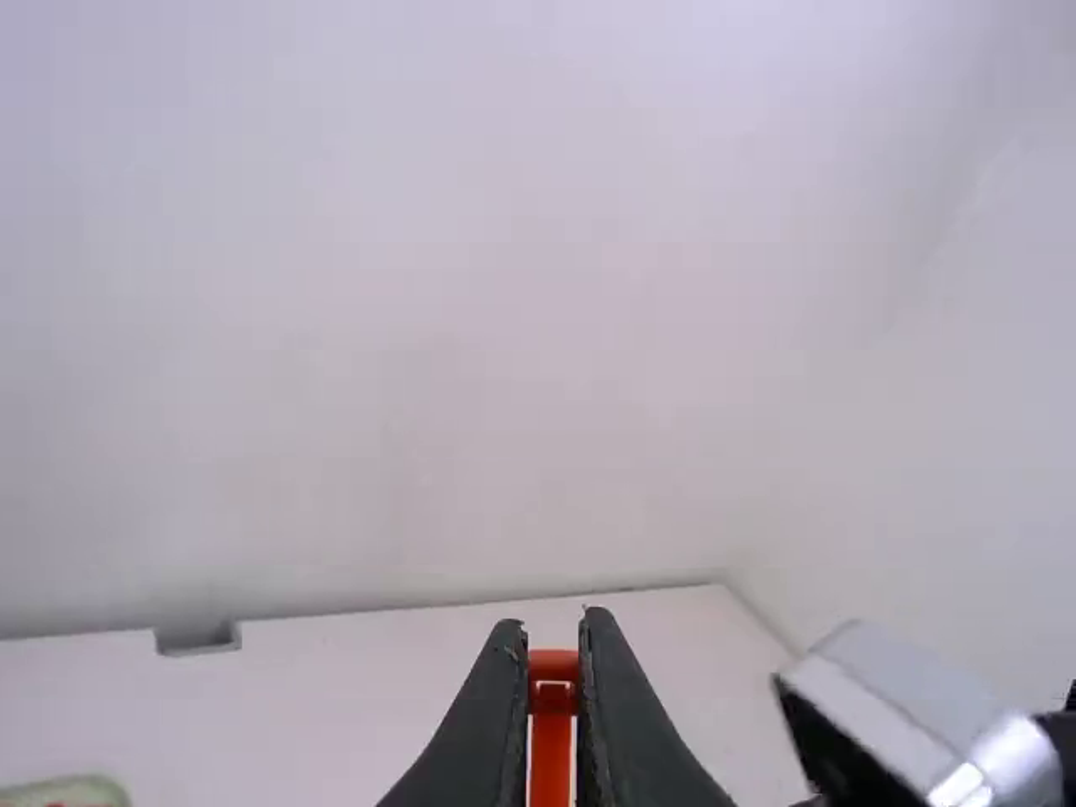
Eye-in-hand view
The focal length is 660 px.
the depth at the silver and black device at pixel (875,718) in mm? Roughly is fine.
119
